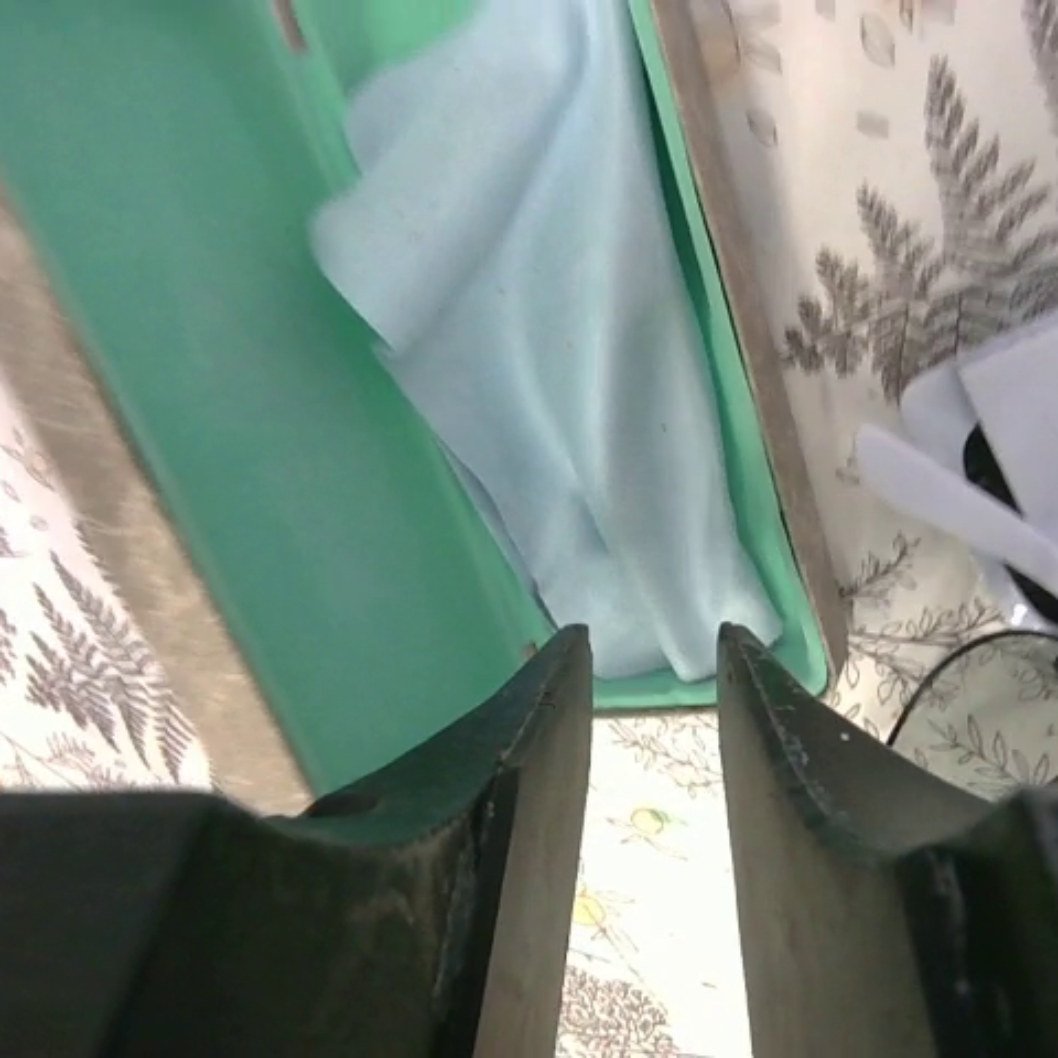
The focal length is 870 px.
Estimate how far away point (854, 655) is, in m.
0.18
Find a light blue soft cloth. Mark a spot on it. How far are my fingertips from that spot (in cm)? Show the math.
Where the fingertips would meet: at (648, 651), depth ≈ 14.9 cm
Light blue soft cloth: at (501, 243), depth ≈ 16.2 cm
Ahead = object depth − fingertip depth = 16.2 − 14.9 = 1.3 cm
Right of the fingertips ≈ -2.8 cm
Down from the fingertips ≈ -7.5 cm
Straight-line distance = √(ahead² + right² + down²) = √(1.3² + (-2.8)² + (-7.5)²) = 8.1 cm
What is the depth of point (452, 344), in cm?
16.7
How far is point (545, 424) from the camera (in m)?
0.17
